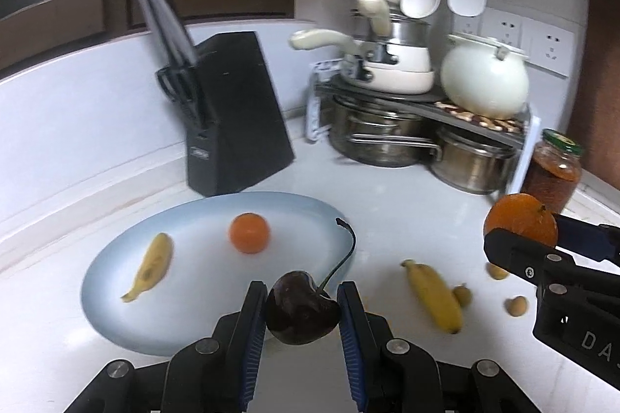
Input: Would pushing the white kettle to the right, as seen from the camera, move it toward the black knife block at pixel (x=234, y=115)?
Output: No.
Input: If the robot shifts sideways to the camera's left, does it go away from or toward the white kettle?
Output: Away from.
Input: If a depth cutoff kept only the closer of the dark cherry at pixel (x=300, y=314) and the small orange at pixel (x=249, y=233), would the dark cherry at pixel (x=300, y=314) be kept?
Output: Yes.
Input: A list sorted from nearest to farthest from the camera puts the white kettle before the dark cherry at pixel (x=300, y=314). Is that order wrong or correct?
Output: Wrong.
